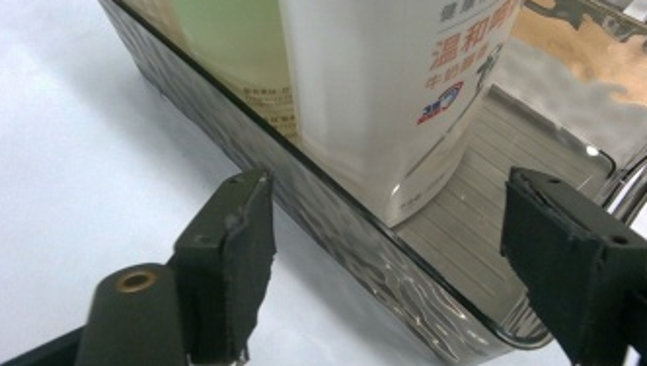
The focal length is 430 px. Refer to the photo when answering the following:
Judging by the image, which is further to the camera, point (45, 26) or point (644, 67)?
point (45, 26)

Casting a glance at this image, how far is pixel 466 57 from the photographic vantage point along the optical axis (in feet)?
0.400

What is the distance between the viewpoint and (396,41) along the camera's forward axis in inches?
4.11

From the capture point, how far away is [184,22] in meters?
0.160

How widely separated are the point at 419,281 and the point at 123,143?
192mm

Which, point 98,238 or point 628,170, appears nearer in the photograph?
point 628,170

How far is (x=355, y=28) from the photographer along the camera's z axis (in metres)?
0.103

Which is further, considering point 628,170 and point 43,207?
point 43,207

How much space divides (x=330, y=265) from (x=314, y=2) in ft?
0.440

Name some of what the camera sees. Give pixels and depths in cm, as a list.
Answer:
- tray (484, 232): 21.0 cm

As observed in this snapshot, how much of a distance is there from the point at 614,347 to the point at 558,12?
18.2 centimetres

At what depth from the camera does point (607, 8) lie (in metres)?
0.179

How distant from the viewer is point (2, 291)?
8.26 inches

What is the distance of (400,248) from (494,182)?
0.120m

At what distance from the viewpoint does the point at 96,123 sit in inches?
10.11

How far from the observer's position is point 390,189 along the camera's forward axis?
0.166 meters

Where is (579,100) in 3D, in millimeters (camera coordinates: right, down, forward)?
(139, -45, 219)

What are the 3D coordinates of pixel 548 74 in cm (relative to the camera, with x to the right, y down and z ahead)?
(12.4, -6.0, 22.4)
